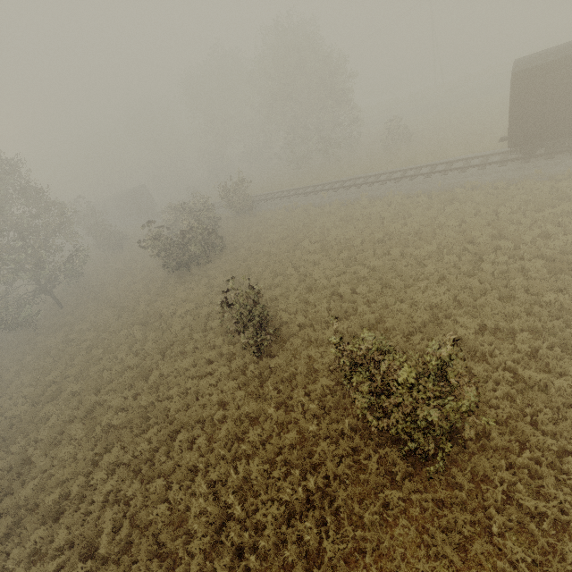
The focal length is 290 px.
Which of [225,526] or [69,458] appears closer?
[225,526]

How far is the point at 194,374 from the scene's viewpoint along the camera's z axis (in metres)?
13.0

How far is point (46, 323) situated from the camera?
25328 mm

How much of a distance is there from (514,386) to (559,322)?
2.70 metres

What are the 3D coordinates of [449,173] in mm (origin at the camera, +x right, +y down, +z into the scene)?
(10836, -7452, 19000)

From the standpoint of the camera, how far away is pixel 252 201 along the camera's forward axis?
1169 inches

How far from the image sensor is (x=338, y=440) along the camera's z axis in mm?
8578

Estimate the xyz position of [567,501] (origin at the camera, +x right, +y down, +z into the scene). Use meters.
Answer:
(5.50, 4.22, 5.60)

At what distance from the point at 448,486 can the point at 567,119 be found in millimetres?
18110

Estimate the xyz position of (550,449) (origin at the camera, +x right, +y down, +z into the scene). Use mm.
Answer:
(6142, 3781, 6629)

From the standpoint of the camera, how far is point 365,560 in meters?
6.20

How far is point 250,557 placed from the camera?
657 cm

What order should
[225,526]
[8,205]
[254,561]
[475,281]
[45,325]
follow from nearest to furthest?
[254,561], [225,526], [475,281], [8,205], [45,325]

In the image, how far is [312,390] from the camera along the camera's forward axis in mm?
9906

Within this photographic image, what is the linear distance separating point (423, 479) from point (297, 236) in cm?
1639

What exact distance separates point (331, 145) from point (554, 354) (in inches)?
1108

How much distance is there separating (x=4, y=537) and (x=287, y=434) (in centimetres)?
1038

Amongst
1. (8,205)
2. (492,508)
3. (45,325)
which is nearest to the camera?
(492,508)

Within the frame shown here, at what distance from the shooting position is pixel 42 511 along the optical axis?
967 centimetres

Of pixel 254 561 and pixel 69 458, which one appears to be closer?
pixel 254 561

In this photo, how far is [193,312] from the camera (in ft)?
54.9

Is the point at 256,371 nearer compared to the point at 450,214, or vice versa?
the point at 256,371
